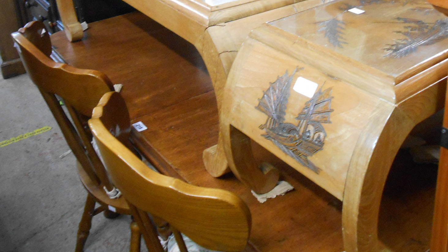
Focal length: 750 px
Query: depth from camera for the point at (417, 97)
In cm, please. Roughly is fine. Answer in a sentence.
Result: The distance between the lens and the point at (417, 97) is 132 centimeters.
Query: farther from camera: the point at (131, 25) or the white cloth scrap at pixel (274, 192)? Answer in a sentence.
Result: Of the point at (131, 25) and the white cloth scrap at pixel (274, 192), the one with the larger depth is the point at (131, 25).
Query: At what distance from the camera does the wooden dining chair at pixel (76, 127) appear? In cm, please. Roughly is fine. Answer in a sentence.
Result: From the lens, the wooden dining chair at pixel (76, 127) is about 172 centimeters away.
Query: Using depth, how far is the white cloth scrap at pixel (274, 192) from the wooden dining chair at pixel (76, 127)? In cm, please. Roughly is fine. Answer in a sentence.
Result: As the crow flies, the white cloth scrap at pixel (274, 192) to the wooden dining chair at pixel (76, 127) is 48 centimeters.
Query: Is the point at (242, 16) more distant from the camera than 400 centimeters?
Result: nope
